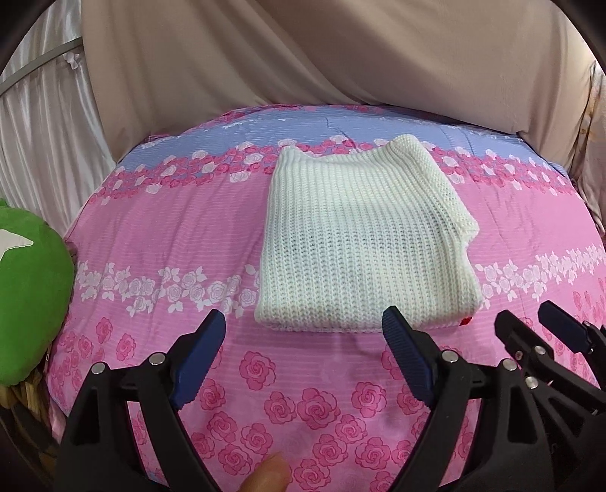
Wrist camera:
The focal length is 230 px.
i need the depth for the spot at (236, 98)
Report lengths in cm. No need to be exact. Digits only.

56

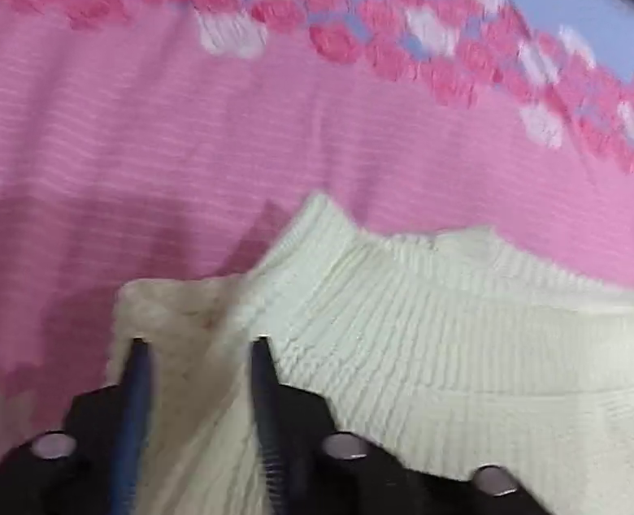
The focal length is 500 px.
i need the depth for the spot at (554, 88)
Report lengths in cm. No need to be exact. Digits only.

29

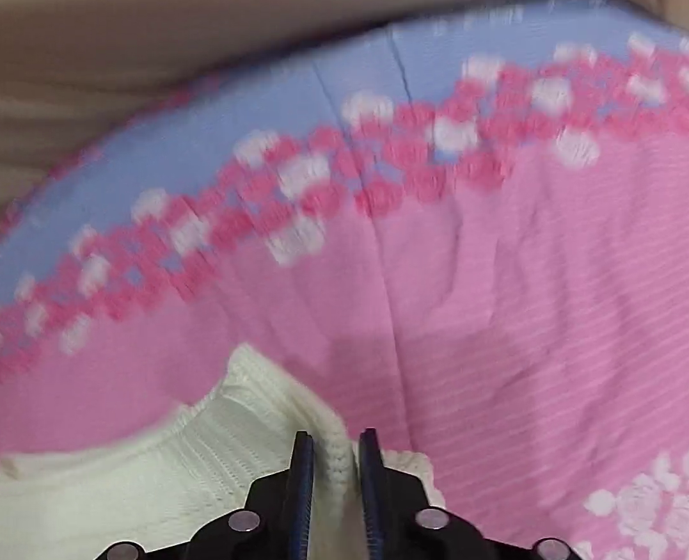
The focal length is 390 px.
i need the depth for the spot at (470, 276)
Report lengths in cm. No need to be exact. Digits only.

18

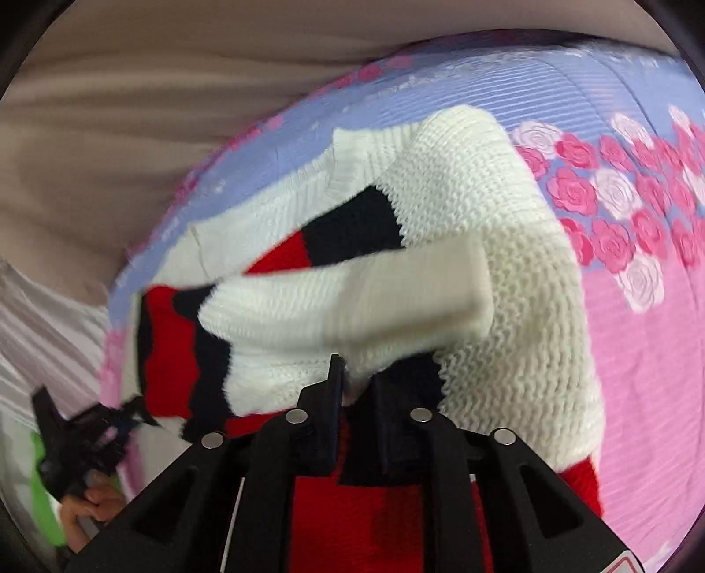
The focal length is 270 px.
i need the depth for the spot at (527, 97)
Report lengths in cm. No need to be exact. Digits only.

14

